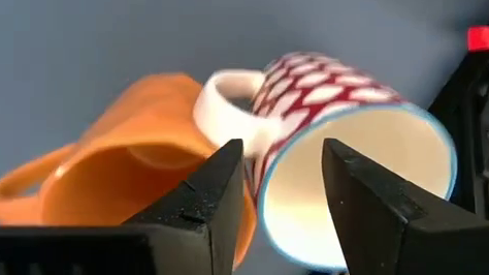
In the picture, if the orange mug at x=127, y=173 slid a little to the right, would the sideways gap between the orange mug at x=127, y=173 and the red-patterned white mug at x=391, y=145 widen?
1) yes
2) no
2
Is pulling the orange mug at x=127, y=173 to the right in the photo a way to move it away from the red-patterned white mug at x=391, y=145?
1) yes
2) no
2
